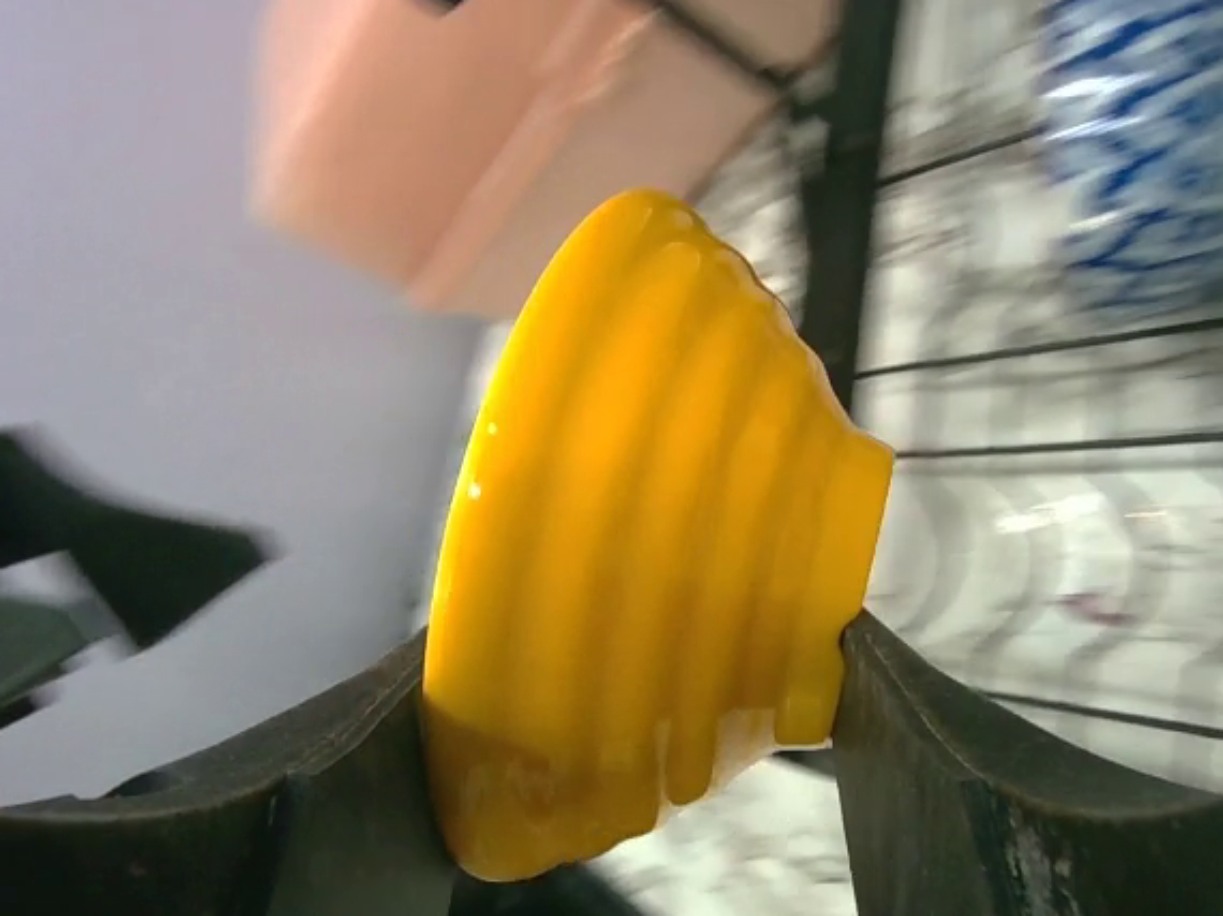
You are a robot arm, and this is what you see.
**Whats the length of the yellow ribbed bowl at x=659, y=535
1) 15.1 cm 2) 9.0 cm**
2

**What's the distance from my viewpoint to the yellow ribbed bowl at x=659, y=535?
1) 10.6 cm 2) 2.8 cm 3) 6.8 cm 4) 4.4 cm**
1

